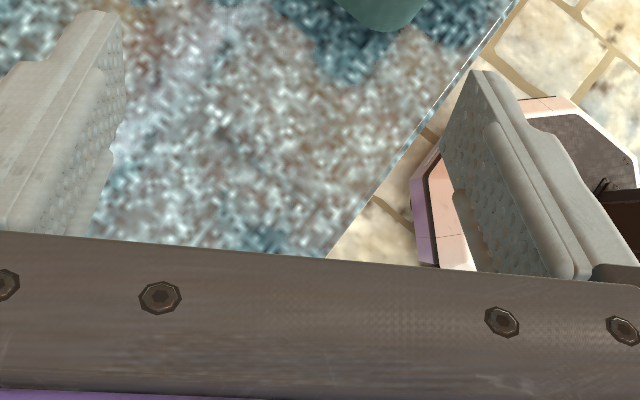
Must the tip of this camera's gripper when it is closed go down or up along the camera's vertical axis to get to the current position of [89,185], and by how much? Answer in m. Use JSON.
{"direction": "down", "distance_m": 0.029}

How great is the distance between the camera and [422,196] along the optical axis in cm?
118.0

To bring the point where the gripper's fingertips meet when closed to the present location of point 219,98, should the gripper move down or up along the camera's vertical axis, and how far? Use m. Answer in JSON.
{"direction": "up", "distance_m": 0.061}

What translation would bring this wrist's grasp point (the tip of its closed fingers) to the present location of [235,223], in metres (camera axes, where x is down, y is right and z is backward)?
(0.054, -0.071, -0.327)

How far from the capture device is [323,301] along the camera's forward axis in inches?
2.56

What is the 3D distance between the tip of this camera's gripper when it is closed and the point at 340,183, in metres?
0.34

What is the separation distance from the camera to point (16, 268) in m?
0.06

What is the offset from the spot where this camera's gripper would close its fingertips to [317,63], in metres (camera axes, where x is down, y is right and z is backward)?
(-0.097, 0.004, -0.344)

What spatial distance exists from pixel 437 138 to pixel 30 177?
4.317 feet

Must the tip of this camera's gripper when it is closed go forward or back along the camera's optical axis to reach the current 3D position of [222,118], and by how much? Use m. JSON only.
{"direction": "forward", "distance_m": 0.330}

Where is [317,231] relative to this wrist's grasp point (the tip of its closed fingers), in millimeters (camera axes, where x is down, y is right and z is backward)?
(62, 4, -337)

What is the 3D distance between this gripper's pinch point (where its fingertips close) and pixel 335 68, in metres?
0.36

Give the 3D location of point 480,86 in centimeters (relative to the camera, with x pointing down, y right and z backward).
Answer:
(-3.1, 4.3, -14.1)

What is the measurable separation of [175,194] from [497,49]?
3.785 feet

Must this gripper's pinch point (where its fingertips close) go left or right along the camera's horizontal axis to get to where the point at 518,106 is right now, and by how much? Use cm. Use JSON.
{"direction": "right", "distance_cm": 5.9}

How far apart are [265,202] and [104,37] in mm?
361

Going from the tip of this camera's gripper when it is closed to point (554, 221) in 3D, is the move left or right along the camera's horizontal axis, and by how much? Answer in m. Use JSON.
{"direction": "right", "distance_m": 0.053}

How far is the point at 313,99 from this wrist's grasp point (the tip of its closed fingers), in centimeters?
34.8

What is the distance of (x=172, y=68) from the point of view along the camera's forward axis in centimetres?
47.6

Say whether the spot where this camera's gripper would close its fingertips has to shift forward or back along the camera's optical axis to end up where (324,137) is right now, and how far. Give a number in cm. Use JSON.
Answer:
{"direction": "forward", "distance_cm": 34.2}
